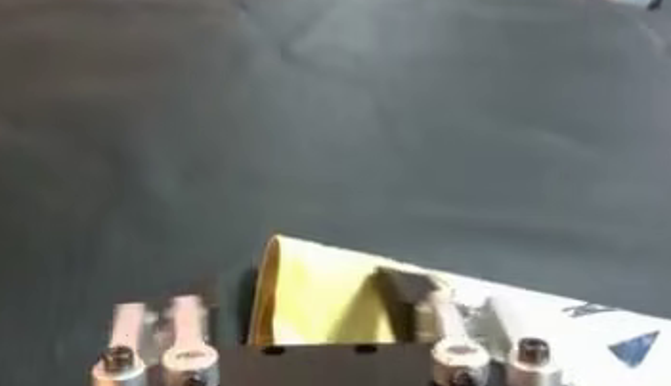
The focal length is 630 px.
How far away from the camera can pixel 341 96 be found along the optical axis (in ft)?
1.14

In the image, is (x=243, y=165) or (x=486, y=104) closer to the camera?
(x=243, y=165)

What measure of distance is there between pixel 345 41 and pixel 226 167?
0.15m

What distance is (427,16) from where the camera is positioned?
449 millimetres

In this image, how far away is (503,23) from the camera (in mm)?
475

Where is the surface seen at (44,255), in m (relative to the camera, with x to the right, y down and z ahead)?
(-0.105, 0.022, 0.220)

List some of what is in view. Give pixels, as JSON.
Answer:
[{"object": "T-shirt", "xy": [320, 310]}]

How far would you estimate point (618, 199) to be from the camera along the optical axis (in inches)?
13.91

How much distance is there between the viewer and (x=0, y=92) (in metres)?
0.27

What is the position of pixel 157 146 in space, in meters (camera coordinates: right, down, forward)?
(-0.080, -0.021, 0.277)

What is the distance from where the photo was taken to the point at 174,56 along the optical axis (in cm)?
32.7

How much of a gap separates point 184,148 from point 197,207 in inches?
1.44

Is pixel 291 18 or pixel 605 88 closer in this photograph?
pixel 291 18

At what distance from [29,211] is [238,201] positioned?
0.08m

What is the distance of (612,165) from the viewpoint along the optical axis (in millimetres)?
377

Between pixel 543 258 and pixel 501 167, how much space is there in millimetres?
61

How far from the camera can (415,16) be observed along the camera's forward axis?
44.4 centimetres

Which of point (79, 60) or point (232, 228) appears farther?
point (79, 60)
